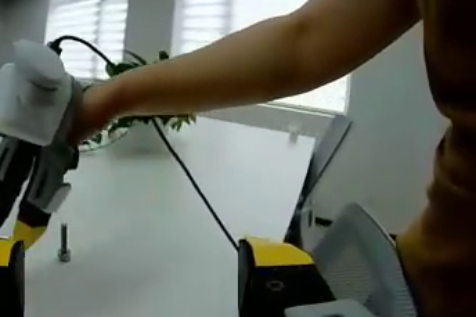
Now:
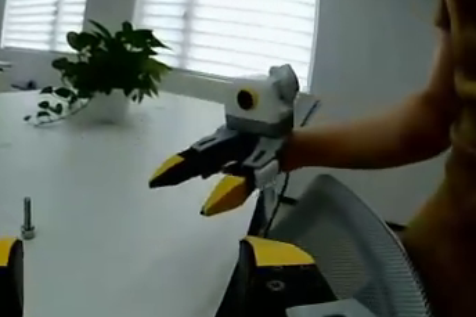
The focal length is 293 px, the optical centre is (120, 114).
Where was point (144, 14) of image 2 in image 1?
[182, 40]
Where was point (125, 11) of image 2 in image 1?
[163, 38]
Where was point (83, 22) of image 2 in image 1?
[123, 50]
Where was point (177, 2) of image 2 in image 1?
[214, 27]
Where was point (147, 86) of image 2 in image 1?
[185, 114]
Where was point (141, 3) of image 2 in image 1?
[179, 29]
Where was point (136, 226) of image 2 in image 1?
[167, 252]
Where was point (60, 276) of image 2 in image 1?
[90, 296]
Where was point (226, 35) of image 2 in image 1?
hidden
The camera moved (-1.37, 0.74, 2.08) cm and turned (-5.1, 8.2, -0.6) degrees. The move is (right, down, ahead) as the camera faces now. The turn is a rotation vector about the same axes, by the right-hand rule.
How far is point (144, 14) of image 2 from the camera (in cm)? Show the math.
Same point in image 1: (182, 40)
Lens distortion: too large to triangulate
Depth by eye ~ 277.5 cm
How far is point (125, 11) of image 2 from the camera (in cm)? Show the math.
Same point in image 1: (163, 38)
Lens distortion: too large to triangulate
Depth by eye ~ 285.1 cm
